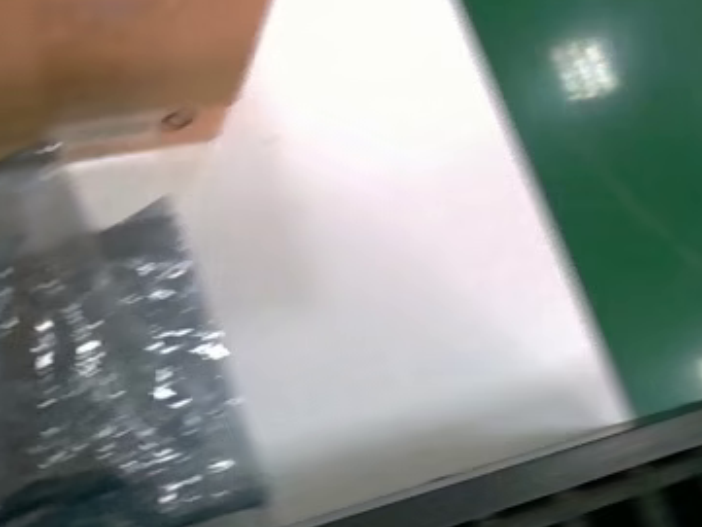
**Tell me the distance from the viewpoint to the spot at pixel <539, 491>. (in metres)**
0.298

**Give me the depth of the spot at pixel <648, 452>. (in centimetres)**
31.6

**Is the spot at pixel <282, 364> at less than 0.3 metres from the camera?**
no

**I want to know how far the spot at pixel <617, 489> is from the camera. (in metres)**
0.326

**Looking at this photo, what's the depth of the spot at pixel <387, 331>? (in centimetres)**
46.1

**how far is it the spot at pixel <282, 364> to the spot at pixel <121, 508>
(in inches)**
5.2

